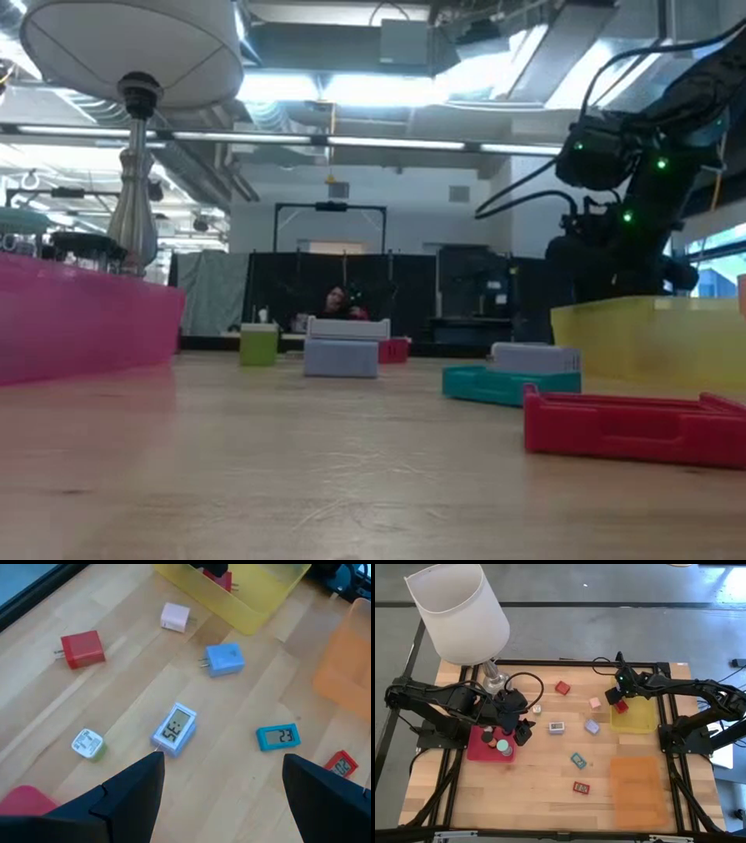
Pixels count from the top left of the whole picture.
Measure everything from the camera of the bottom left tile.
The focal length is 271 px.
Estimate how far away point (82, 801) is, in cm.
6.5
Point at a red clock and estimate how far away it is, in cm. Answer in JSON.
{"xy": [340, 765], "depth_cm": 42.1}
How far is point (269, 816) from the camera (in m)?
0.389
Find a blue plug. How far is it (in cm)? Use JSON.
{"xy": [224, 658], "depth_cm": 43.9}
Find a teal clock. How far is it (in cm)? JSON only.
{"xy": [280, 736], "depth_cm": 42.2}
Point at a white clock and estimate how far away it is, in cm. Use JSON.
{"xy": [175, 728], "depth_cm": 37.4}
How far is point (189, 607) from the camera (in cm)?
50.0
